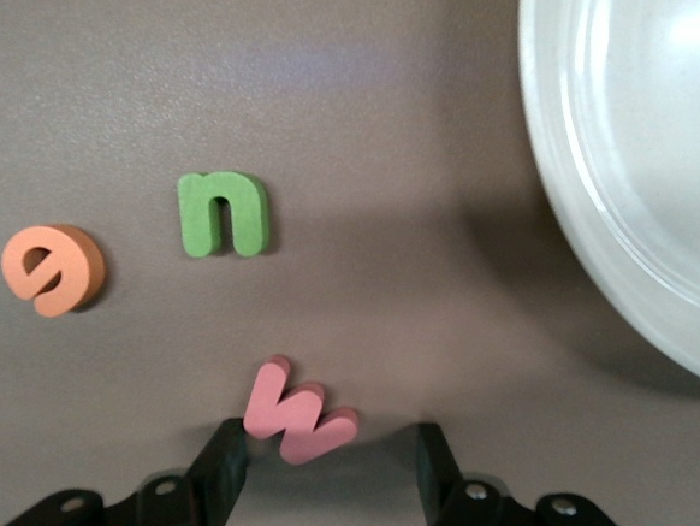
(1) How far back from the lens is the beige plate @ <627, 226>? A rough figure will do.
Solution: approx. 13 centimetres
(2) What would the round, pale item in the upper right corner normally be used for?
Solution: It looks like a plate or shallow dish, which is normally used for holding or serving food.
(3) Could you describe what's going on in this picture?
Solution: Three colourful lowercase letters, an orange e, a green n and a pink w, lie on a plain grey-brown surface. Part of a round whitish dish fills the upper right corner. Two black gripper fingers reach in from the bottom edge, with the pink letter right beside the left one.
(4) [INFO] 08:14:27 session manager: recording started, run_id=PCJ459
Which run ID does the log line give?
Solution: The run ID is PCJ459.
